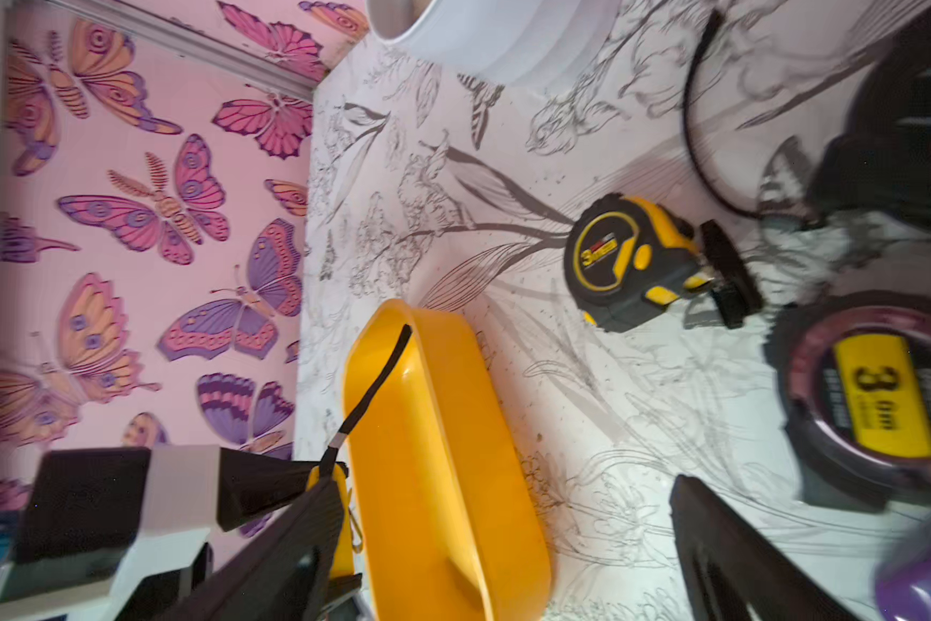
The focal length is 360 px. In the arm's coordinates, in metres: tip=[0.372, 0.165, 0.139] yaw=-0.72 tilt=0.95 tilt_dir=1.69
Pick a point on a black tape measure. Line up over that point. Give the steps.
Black tape measure: at (902, 388)
Going straight down, the gripper lands at: (692, 423)
Offset right in the image ≈ 0.074 m
Offset up in the image ≈ 0.026 m
Image right, in the arm's axes = (cos(yaw), sin(yaw)) = (cos(-0.72), sin(-0.72)) = (0.752, -0.659)
Image up, in the arm's axes = (-sin(yaw), cos(yaw)) = (0.659, 0.752)
Move = offset right × image right + offset up × image up = 0.074 × (0.752, -0.659) + 0.026 × (0.659, 0.752) = (0.073, -0.029) m
Target = tip + move = (0.372, 0.165) + (0.073, -0.029) = (0.445, 0.136) m
Distance to move = √(0.073² + (-0.029)²) = 0.079 m
Already lined up (within 0.02 m)? 0.079 ≥ 0.02, so no
